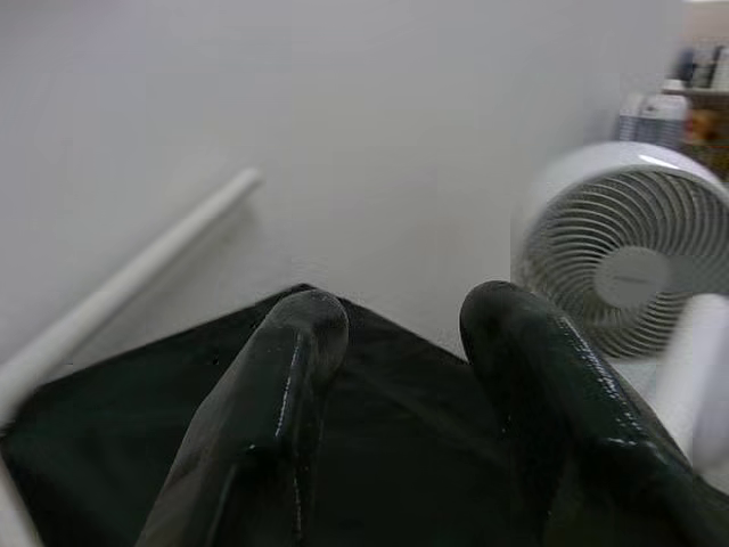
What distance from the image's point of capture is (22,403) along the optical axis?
0.446 meters

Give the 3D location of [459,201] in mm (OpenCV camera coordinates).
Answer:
(173, -142, 882)

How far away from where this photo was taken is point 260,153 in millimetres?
575

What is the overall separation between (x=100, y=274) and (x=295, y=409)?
0.501 m

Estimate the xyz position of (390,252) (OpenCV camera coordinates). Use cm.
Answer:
(3.8, -4.1, 82.1)

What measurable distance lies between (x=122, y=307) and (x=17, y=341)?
0.097 m

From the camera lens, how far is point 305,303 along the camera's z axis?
0.287 feet

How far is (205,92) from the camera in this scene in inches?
19.74

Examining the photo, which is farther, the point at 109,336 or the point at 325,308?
the point at 109,336

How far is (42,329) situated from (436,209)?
0.626 metres

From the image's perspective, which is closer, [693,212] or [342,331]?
[342,331]

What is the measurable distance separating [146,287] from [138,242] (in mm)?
55

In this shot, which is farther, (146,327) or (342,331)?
(146,327)

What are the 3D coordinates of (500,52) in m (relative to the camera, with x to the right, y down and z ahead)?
(0.238, -0.403, 0.829)

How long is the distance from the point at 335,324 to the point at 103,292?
490 millimetres

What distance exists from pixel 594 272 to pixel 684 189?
0.126 meters

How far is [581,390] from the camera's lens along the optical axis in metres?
0.061

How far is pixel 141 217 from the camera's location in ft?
1.623

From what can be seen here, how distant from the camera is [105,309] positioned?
495 mm

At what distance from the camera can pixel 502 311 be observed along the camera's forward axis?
8.3cm

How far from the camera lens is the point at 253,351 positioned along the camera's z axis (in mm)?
72
